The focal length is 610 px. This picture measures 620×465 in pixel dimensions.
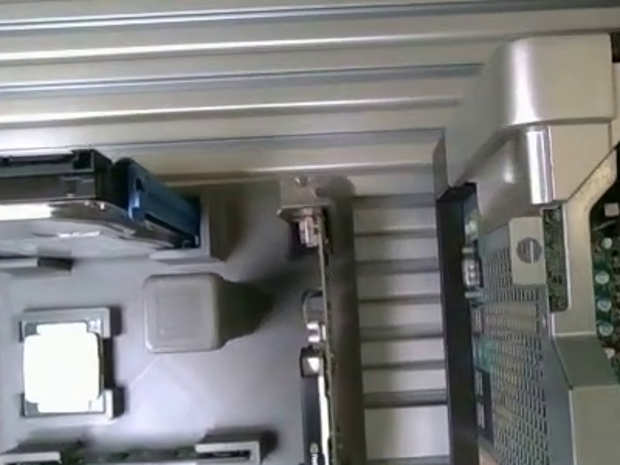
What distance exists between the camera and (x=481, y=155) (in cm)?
25.3

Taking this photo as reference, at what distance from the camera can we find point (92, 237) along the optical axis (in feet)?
0.915

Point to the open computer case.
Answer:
(533,135)

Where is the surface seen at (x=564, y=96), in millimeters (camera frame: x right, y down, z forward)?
(86, -45, 202)

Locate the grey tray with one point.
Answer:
[247,399]

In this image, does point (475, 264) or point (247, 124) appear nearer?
point (475, 264)

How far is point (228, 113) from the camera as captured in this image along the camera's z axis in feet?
1.270

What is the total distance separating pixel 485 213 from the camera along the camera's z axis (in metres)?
0.308

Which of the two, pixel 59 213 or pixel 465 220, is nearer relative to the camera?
pixel 59 213

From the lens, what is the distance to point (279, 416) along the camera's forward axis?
357 mm

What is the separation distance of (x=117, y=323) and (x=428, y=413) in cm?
19.4

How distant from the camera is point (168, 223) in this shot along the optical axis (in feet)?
0.969

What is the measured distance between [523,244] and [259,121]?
21.6cm

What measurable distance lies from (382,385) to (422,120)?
164 mm

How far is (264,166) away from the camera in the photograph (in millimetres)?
381

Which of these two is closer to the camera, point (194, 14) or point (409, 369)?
point (409, 369)

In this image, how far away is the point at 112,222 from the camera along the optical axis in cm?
24.8

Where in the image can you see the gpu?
[316, 383]

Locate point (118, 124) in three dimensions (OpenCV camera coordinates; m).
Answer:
(-0.119, -0.067, 0.391)

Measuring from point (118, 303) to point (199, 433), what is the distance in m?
0.091
